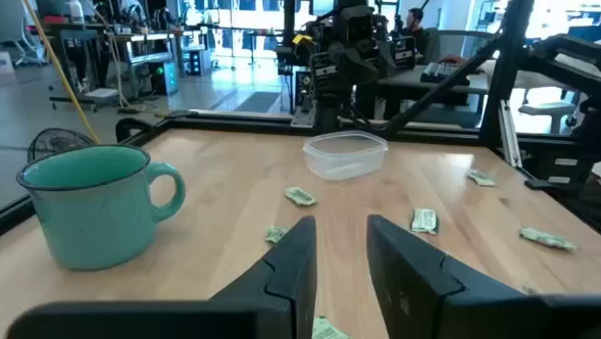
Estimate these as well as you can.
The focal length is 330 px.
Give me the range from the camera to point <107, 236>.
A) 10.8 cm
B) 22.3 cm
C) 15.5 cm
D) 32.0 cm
D)
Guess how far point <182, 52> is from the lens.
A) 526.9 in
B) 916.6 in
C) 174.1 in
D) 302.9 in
C)
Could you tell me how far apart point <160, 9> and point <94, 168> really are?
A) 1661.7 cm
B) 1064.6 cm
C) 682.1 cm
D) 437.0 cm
D)
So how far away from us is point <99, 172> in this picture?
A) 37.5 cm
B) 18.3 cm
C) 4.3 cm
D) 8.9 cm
A)
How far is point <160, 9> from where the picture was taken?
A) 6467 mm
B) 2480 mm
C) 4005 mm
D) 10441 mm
C)
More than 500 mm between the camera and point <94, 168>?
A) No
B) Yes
A)
